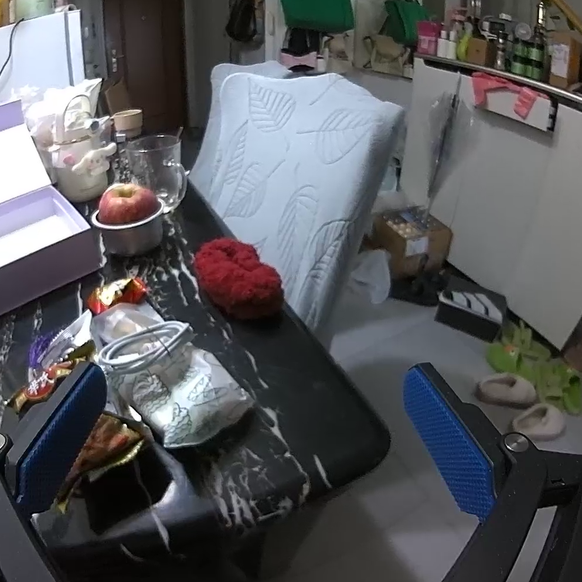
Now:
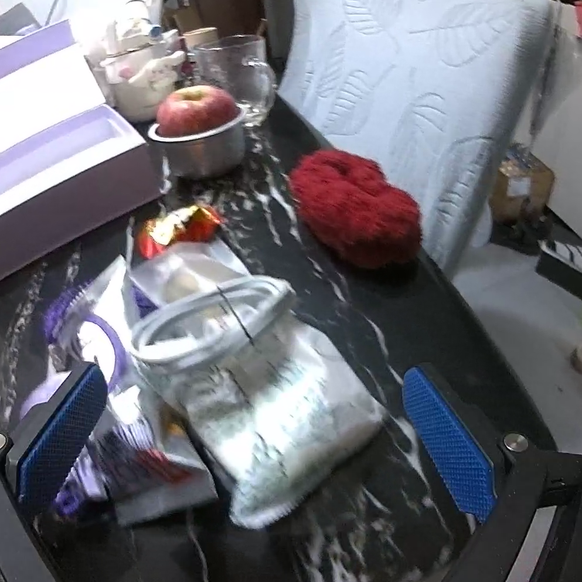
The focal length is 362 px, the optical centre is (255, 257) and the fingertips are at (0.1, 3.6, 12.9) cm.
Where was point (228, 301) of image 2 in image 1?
[155, 335]
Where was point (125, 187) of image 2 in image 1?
[74, 262]
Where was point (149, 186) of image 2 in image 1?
[92, 262]
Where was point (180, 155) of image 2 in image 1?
[114, 238]
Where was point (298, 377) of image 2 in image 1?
[196, 374]
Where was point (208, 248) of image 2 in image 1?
[138, 307]
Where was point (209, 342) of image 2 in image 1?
[145, 355]
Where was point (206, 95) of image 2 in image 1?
[135, 193]
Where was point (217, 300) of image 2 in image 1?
[148, 335]
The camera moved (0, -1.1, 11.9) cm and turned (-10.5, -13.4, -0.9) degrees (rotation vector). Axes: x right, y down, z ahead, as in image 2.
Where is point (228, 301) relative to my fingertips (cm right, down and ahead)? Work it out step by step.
Same point in image 1: (155, 335)
Lens distortion: too large to triangulate
Estimated depth ~ 15.1 cm
Right of the camera = (x - centre x) * depth / focal length = (228 - 255) * 15.1 / 362 = -1.1 cm
Down from the camera = (y - centre y) * depth / focal length = (301 - 257) * 15.1 / 362 = 1.8 cm
From the fingertips = (right, down, depth) - fingertips = (-1.1, 1.8, 15.1) - (0.1, 3.6, 12.9) = (-1.2, -1.8, 2.2) cm
If I closed now, would that point be between the fingertips? no
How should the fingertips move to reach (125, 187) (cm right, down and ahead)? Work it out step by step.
Same point in image 1: (74, 262)
Lens distortion: too large to triangulate
Estimated depth ~ 31.1 cm
Right of the camera ~ -11.8 cm
Down from the camera ~ -6.4 cm
From the fingertips = (right, down, depth) - fingertips = (-11.8, -6.4, 31.1) - (0.1, 3.6, 12.9) = (-11.9, -10.0, 18.2) cm
If I closed now, would that point be between the fingertips? no
